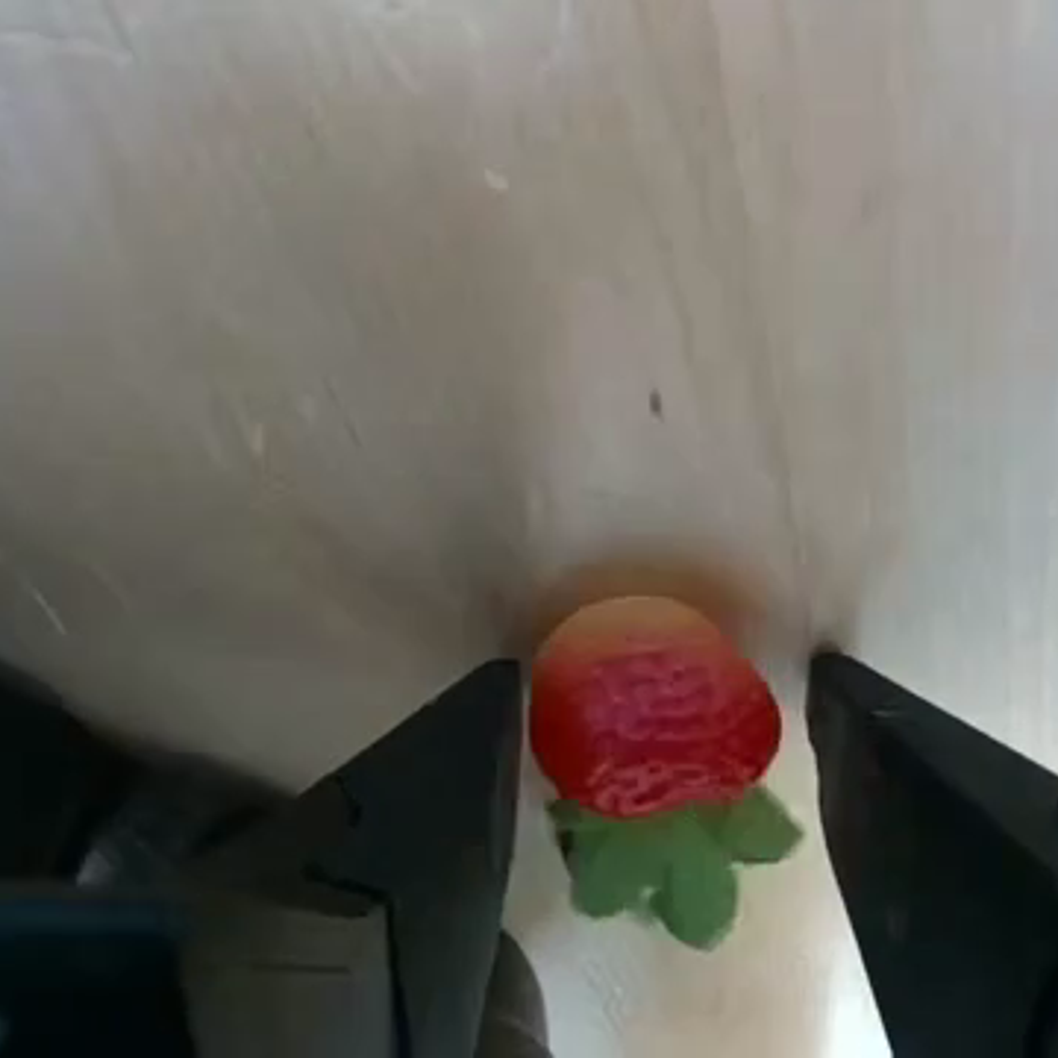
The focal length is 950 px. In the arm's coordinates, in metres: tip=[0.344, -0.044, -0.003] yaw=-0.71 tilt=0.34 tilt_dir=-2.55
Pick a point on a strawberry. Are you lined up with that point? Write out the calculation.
Strawberry: at (650, 706)
Spot straight below the gripper: (675, 704)
Gap right in the picture ~ -0.003 m
Gap up in the picture ~ 0.012 m
Picture right, in the arm's axes = (cos(yaw), sin(yaw)) = (cos(-0.71), sin(-0.71)) = (0.758, -0.652)
Picture up, in the arm's axes = (-sin(yaw), cos(yaw)) = (0.652, 0.758)
Move = gap right * picture right + gap up * picture up = -0.003 * (0.758, -0.652) + 0.012 * (0.652, 0.758) = (0.006, 0.011) m
Goal = tip + move = (0.344, -0.044) + (0.006, 0.011) = (0.350, -0.033) m
Length of the move = sqrt(0.006**2 + 0.011**2) = 0.013 m
Lined up (within 0.02 m)? 0.013 < 0.02, so yes
